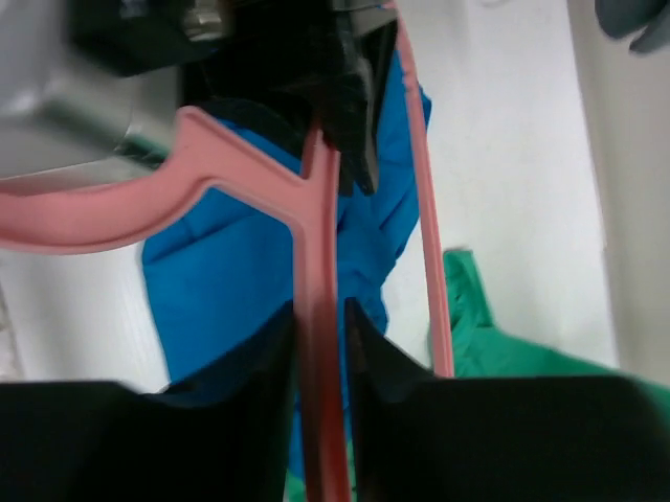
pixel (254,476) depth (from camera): 3.0 inches
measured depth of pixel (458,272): 18.3 inches
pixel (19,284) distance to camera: 11.6 inches
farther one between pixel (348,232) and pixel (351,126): pixel (348,232)
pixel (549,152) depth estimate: 21.6 inches
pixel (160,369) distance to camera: 13.2 inches
